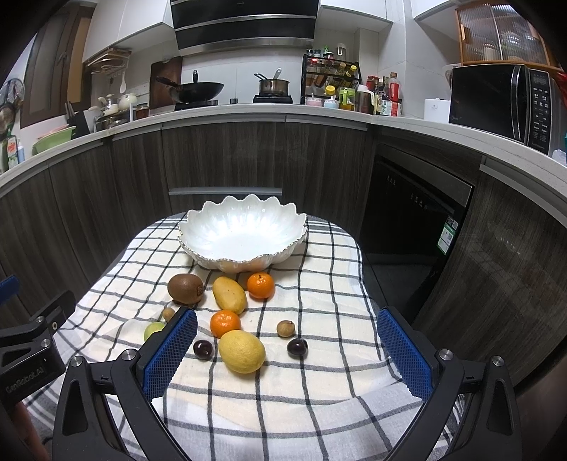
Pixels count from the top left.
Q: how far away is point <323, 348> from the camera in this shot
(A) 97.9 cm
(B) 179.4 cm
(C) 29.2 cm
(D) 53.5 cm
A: (C) 29.2 cm
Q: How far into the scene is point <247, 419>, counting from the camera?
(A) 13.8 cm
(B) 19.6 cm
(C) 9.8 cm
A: (B) 19.6 cm
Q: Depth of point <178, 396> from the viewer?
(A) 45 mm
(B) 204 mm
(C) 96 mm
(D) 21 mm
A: (B) 204 mm
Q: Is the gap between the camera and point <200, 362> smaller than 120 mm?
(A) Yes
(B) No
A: (B) No
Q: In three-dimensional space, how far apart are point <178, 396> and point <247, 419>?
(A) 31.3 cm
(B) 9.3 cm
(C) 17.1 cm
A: (B) 9.3 cm
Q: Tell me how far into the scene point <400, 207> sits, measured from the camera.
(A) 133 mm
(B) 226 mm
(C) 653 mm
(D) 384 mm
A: (C) 653 mm
